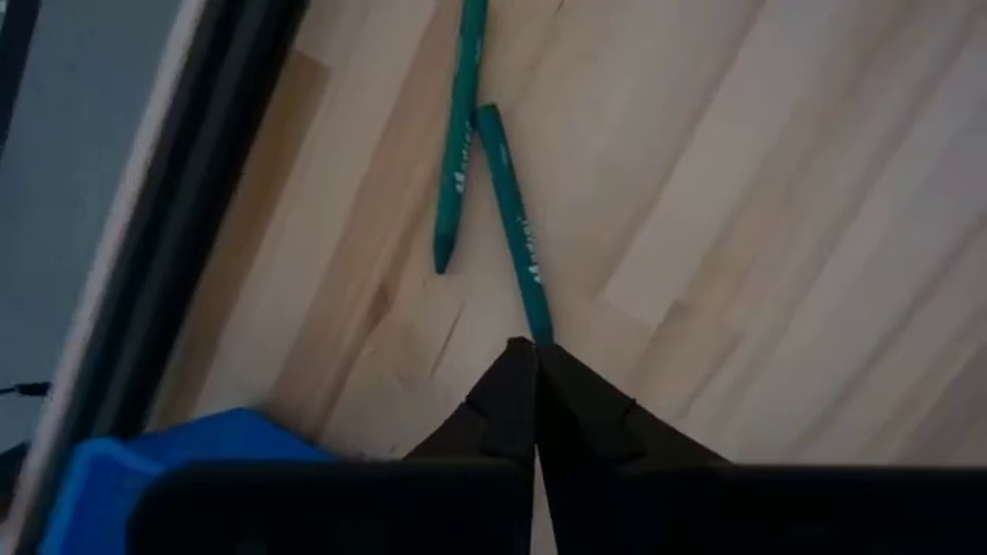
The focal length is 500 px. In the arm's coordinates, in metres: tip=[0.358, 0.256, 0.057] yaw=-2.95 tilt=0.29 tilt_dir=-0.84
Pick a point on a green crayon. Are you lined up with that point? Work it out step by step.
Green crayon: pixel (488, 114)
Going straight down, the gripper lands at: (554, 318)
Error right in the picture ≈ -0.023 m
Error up in the picture ≈ 0.068 m
Picture right, in the arm's axes = (cos(yaw), sin(yaw)) = (cos(-2.95), sin(-2.95)) = (-0.982, -0.190)
Picture up, in the arm's axes = (-sin(yaw), cos(yaw)) = (0.190, -0.982)
Move = error right × picture right + error up × picture up = -0.023 × (-0.982, -0.190) + 0.068 × (0.190, -0.982) = (0.036, -0.062) m
New position = tip + move = (0.358, 0.256) + (0.036, -0.062) = (0.394, 0.194) m
Distance to move = √(0.036² + (-0.062)²) = 0.072 m
Lined up (within 0.02 m)? 0.072 ≥ 0.02, so no
